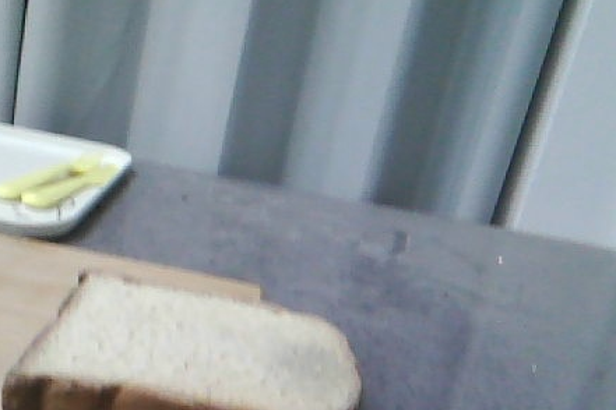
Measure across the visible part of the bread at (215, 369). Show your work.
True span: about 13.5 cm
Opposite edges: (34, 341), (360, 393)
Span in the image = sqrt((360 - 34)^2 + (393 - 341)^2) = 330 px
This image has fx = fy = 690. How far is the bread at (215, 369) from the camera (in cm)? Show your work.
Distance from the camera = focal length * true span / span in the image = 690 * 13.5 / 330 = 28.2 cm
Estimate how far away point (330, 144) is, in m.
0.744
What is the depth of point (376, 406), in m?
0.344
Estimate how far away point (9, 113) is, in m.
0.741
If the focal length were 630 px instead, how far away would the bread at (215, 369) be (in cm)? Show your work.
Distance from the camera = focal length * true span / span in the image = 630 * 13.5 / 330 = 25.8 cm
